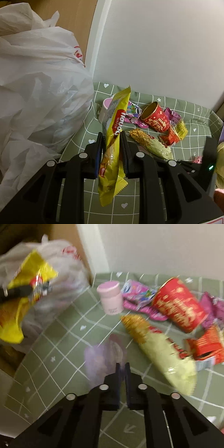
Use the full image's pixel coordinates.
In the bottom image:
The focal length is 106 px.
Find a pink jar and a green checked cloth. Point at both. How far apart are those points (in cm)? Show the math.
Pink jar: at (111, 297), depth ≈ 20.1 cm
Green checked cloth: at (61, 344), depth ≈ 20.3 cm
Offset across the image ≈ 14.5 cm
Depth offset = 20.3 - 20.1 = 0.2 cm
Straight-line distance = sqrt(offset across the image^2 + depth offset^2) = sqrt(14.5^2 + 0.2^2) = 14.5 cm
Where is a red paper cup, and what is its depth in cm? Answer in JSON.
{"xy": [178, 306], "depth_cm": 13.6}
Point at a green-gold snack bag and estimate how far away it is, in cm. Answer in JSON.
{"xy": [164, 354], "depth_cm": 11.9}
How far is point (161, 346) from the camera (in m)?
0.126
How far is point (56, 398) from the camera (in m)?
0.128
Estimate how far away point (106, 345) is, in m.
0.177
